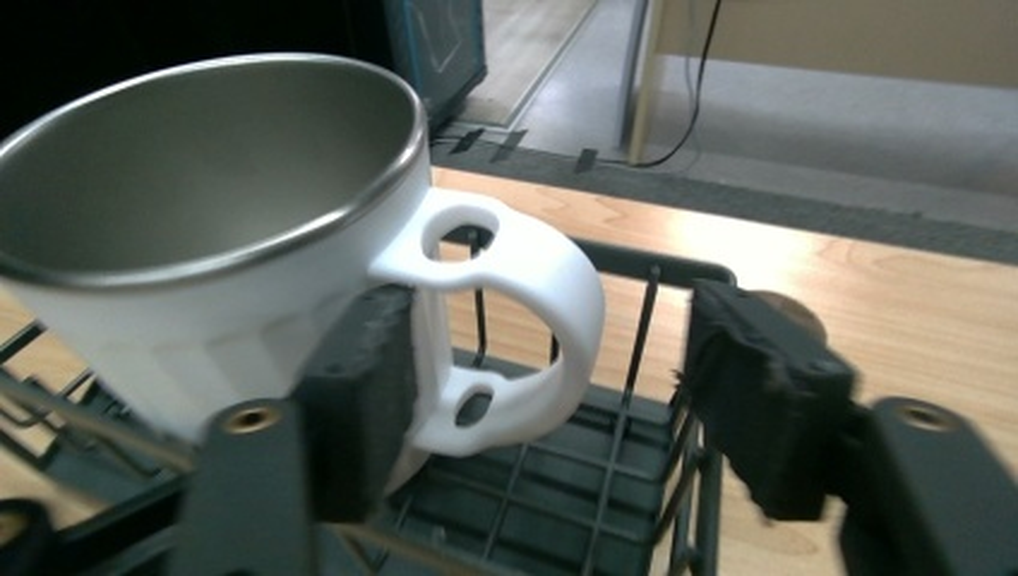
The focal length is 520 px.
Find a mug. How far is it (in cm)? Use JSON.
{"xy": [222, 198], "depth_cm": 14.9}
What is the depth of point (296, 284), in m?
0.086
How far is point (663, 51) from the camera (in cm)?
135.8
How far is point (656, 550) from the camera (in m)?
0.162
